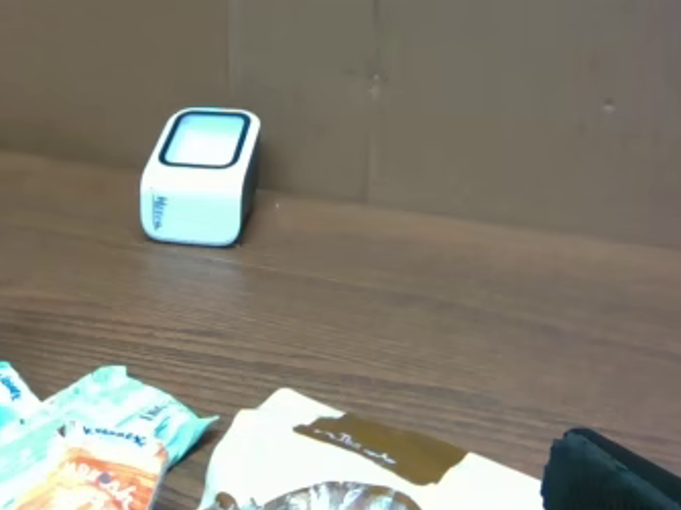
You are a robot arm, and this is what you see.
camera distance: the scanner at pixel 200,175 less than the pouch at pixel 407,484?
Nope
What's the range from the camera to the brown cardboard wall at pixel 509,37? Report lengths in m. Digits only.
0.560
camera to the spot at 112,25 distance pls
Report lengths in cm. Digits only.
65.8
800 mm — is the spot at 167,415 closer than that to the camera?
Yep
